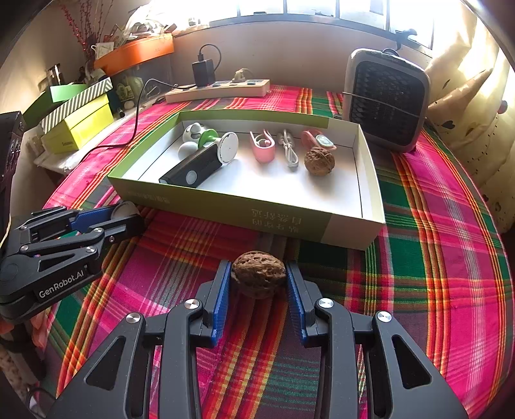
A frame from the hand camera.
1. Which is the far one, the power strip or the pink clip at pixel (x=263, y=147)?
(A) the pink clip
(B) the power strip
B
2. I'd like to know the width of the brown walnut at pixel (x=258, y=272).
(A) 0.5 inches
(B) 1.1 inches
B
3. What's the z-distance of the brown walnut at pixel (x=258, y=272) from the camera?
(A) 2.3 inches
(B) 4.1 inches
B
